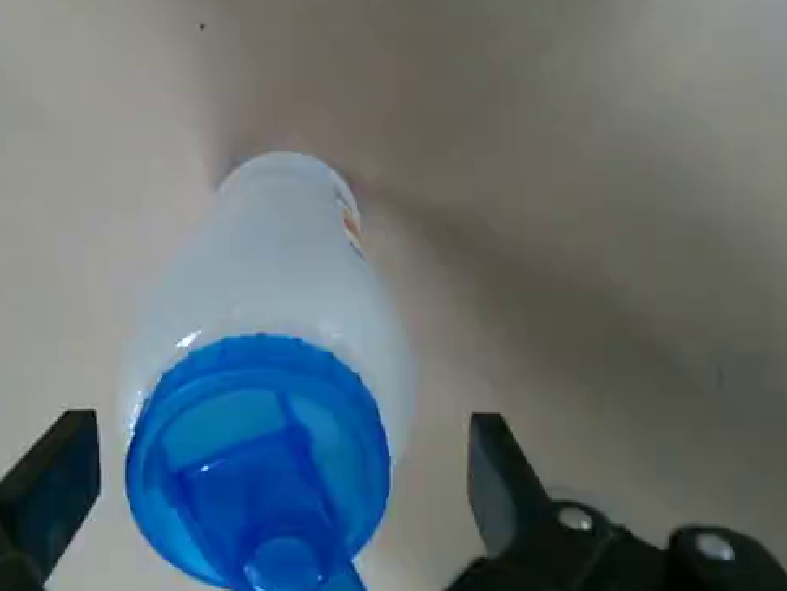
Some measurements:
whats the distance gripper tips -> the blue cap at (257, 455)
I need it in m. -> 0.022 metres
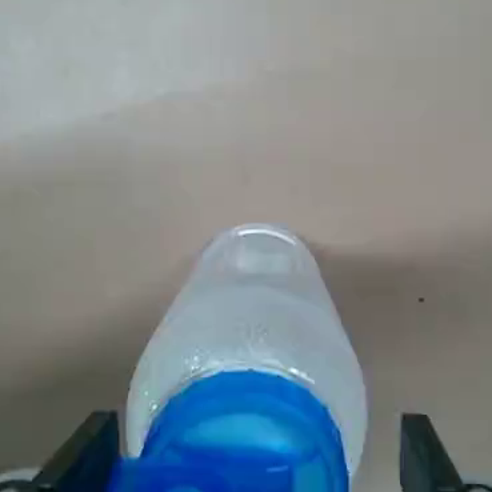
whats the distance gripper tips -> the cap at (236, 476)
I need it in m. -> 0.030 metres
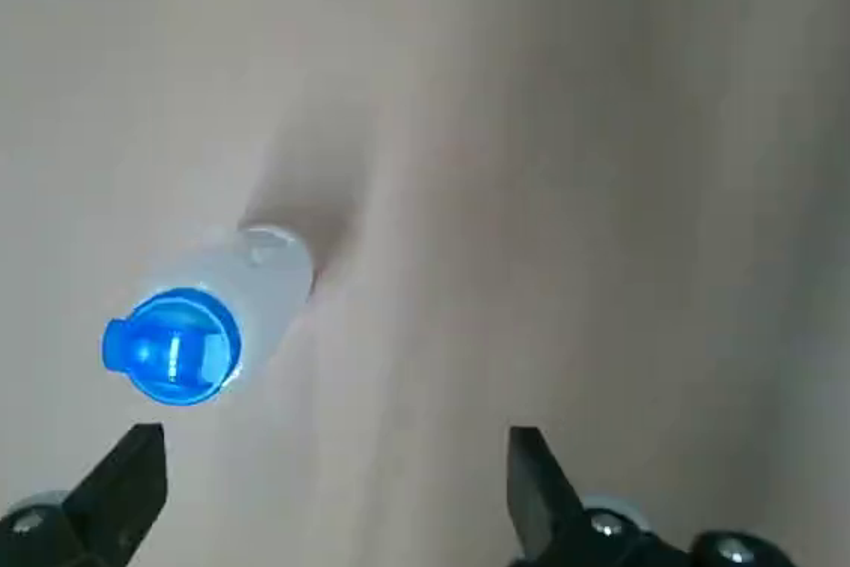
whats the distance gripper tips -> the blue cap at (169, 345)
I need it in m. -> 0.168 metres
